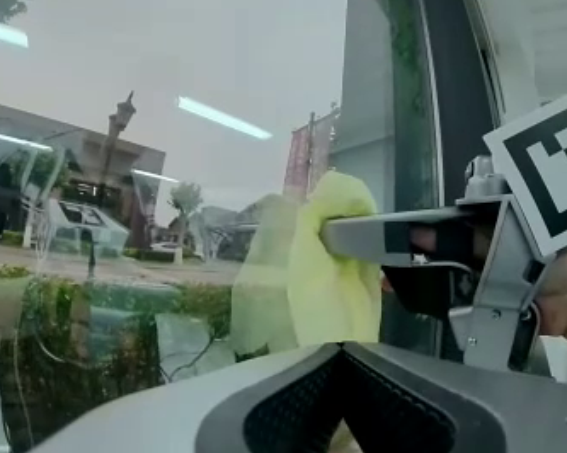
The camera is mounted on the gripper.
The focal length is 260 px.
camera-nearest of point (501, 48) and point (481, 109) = point (481, 109)
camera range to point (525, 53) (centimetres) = 98.7
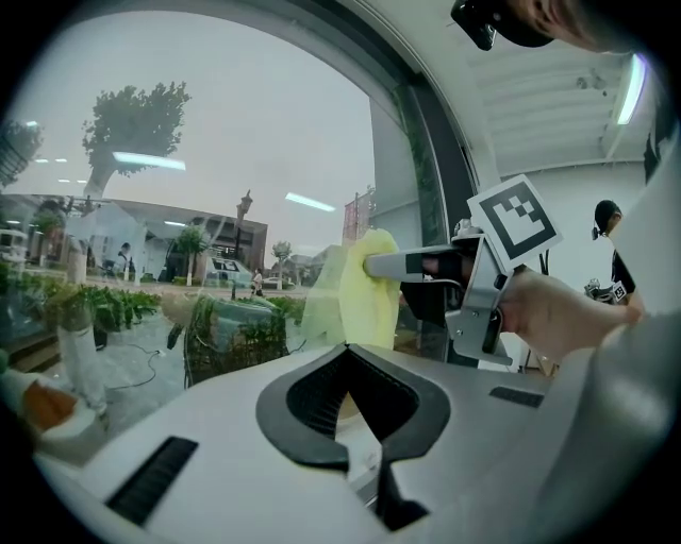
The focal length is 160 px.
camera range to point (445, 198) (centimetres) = 59.0
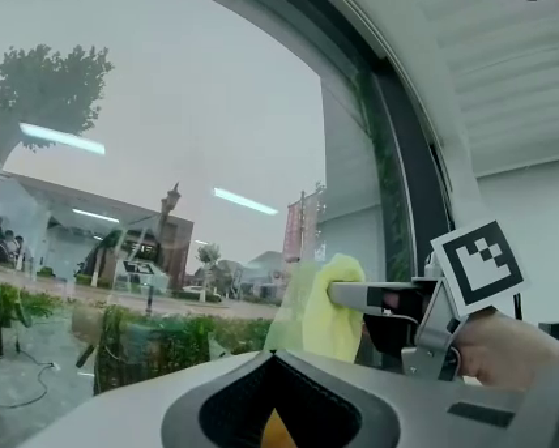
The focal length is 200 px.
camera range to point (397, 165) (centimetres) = 77.6
